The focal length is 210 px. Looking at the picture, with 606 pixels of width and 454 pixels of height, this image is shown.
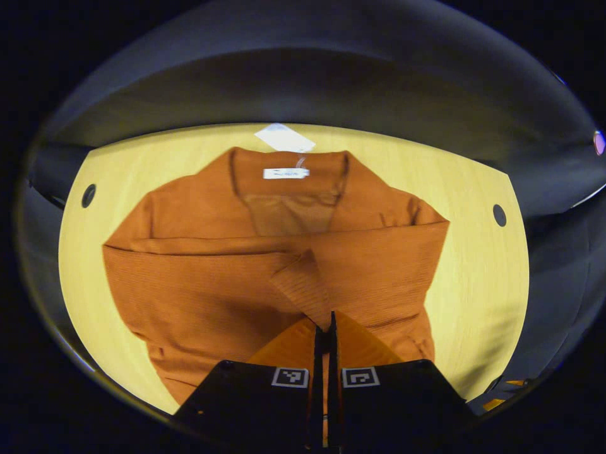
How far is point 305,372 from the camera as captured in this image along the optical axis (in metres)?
0.060

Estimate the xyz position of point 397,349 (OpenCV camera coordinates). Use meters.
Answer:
(0.090, 0.141, 0.151)

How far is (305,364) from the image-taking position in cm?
7.4

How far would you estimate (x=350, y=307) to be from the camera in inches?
6.21

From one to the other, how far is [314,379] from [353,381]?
0.017 metres

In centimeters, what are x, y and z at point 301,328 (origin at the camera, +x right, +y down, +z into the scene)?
(-0.3, 7.4, 11.5)

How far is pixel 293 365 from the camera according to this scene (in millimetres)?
72

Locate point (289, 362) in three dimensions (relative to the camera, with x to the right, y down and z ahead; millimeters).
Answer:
(-9, 72, 76)

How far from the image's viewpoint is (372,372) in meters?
0.056

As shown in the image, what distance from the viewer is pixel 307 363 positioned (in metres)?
0.074

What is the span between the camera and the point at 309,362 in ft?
0.247

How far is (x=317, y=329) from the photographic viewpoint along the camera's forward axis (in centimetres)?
11.3

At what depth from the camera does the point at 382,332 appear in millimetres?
156
